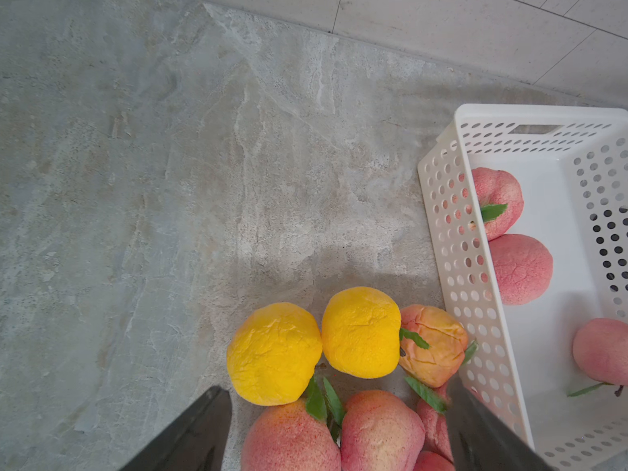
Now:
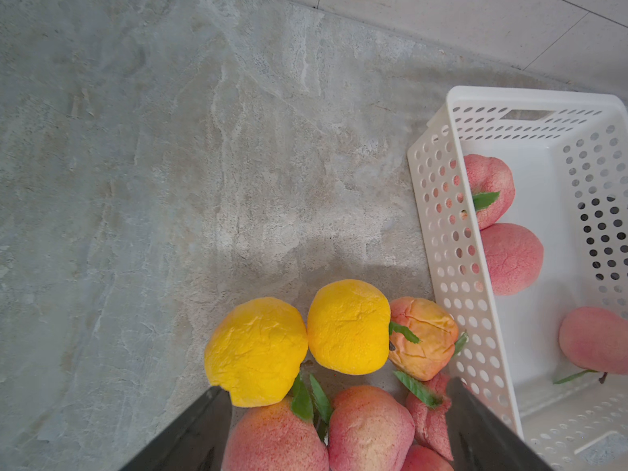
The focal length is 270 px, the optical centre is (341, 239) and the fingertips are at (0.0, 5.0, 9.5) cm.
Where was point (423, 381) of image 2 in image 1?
[433, 387]
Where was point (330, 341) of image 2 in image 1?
[343, 345]
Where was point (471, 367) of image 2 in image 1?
[481, 375]
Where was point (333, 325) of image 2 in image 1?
[346, 329]
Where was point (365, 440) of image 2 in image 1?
[376, 441]
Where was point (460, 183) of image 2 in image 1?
[468, 196]
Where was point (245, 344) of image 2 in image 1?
[265, 345]
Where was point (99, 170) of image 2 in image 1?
[134, 184]
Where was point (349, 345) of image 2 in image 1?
[361, 349]
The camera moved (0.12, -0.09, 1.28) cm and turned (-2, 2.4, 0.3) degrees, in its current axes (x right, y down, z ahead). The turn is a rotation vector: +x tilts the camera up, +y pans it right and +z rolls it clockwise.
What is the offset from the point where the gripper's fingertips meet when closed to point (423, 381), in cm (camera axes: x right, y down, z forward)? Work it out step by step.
Match in image 1: (433, 387)
Lens distortion: small
Without the rotation = (433, 387) rotated by (2, -2.4, -0.3) degrees = (420, 373)
Disparity in y = 373 - 381 = -8 px, too small to triangulate
Estimated depth ~ 24.3 cm
Right of the camera ~ 7.4 cm
Down from the camera ~ 11.9 cm
From the fingertips = (right, down, depth) - fingertips = (7.4, 11.9, 24.3) - (0.0, 5.0, 9.5) = (7.4, 6.9, 14.8) cm
If I closed now, would that point be between the fingertips? no
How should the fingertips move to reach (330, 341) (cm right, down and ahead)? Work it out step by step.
Match in image 1: (343, 345)
Lens distortion: small
Without the rotation = (343, 345) rotated by (2, -2.4, -0.3) degrees = (332, 334)
Disparity in y = 334 - 341 = -7 px, too small to triangulate
Estimated depth ~ 19.0 cm
Right of the camera ~ -0.8 cm
Down from the camera ~ 6.7 cm
From the fingertips = (right, down, depth) - fingertips = (-0.8, 6.7, 19.0) - (0.0, 5.0, 9.5) = (-0.8, 1.7, 9.5) cm
If I closed now, would that point be between the fingertips? no
